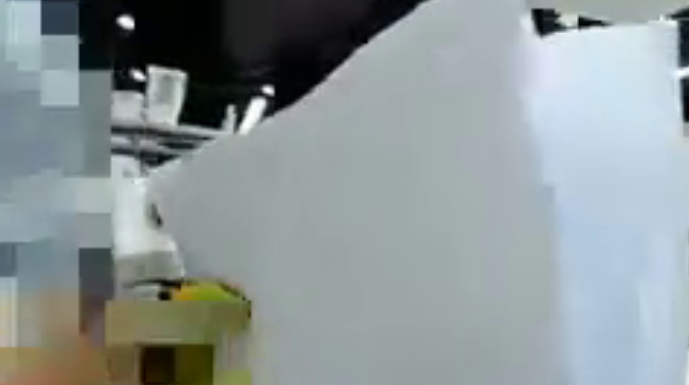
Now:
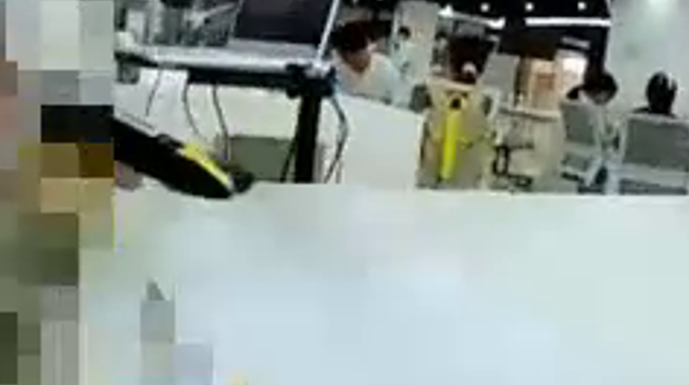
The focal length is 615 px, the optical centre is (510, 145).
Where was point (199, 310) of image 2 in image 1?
out of view
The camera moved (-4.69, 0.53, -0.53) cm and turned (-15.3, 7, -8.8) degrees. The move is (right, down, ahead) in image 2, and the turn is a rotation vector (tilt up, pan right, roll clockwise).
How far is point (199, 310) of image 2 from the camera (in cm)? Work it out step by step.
Match in image 1: out of view, so can't triangulate
Depth by eye ~ 31.0 cm
